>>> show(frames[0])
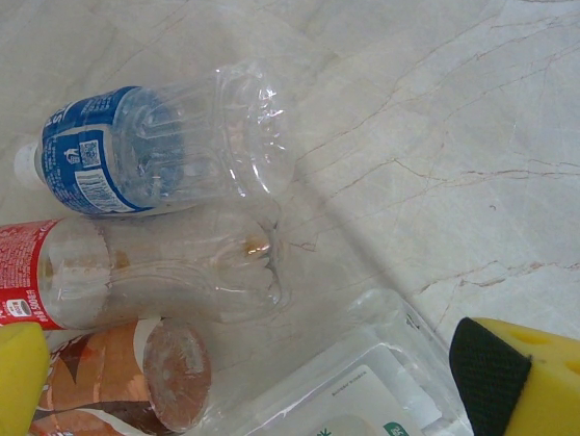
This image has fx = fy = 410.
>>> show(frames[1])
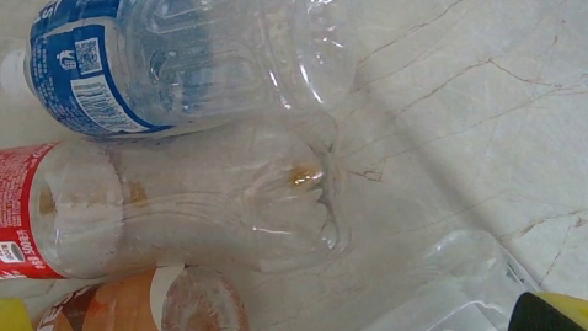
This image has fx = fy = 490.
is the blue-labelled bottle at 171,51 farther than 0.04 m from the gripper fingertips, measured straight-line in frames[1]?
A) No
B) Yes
B)
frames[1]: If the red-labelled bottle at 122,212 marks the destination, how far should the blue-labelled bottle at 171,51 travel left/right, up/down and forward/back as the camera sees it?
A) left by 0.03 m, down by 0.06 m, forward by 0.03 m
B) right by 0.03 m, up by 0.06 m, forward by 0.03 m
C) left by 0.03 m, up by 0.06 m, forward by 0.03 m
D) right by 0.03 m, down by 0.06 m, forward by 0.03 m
A)
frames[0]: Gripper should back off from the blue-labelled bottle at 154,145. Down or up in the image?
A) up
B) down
B)
